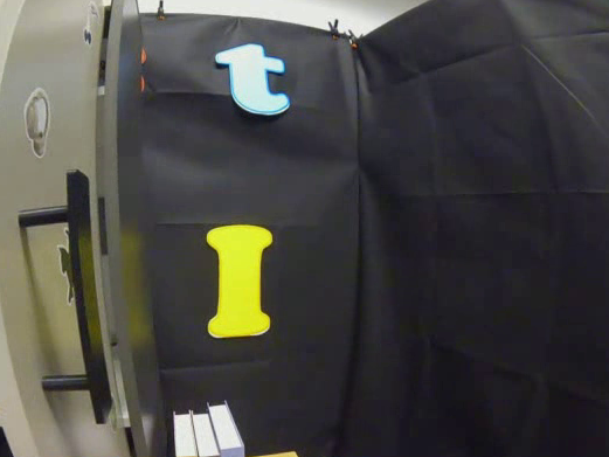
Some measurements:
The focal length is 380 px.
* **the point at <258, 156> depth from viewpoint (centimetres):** 105.1
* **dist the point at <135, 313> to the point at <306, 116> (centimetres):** 90.3
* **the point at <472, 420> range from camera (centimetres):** 73.3
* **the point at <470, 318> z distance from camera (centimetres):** 81.1
